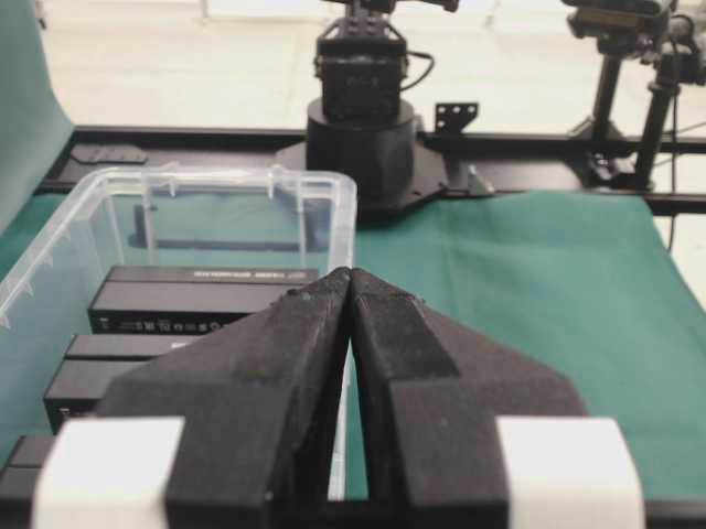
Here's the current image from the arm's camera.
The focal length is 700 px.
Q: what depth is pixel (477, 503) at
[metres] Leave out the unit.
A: 0.069
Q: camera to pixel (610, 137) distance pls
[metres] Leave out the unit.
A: 0.894
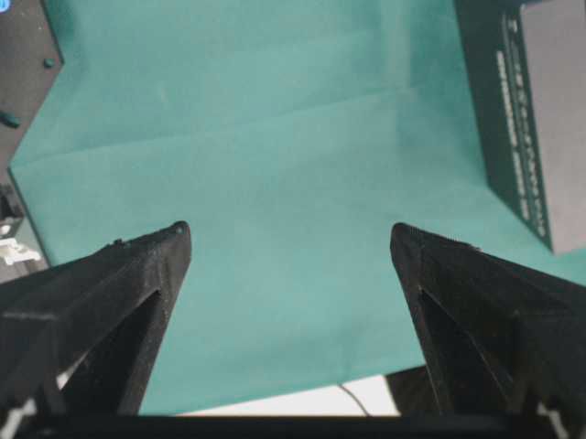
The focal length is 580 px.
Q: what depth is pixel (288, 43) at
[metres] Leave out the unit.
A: 0.331
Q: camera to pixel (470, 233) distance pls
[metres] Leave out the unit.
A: 0.409
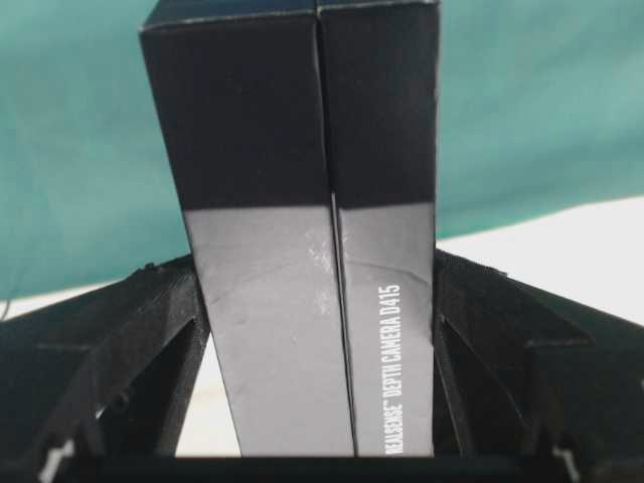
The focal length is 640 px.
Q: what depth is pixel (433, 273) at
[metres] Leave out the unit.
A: 0.145
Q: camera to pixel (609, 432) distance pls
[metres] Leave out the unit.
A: 0.086
